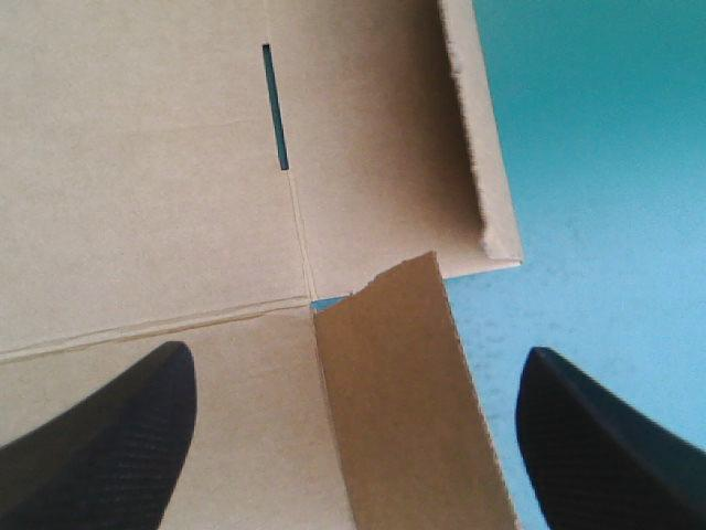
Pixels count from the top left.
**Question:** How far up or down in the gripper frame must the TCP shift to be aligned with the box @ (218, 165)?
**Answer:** up: 2.0 cm

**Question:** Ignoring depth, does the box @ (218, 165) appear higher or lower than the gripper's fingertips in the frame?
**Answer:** higher

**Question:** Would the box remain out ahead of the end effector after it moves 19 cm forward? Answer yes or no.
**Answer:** no

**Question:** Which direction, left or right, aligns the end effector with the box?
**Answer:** left

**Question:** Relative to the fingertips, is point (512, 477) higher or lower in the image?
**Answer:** lower

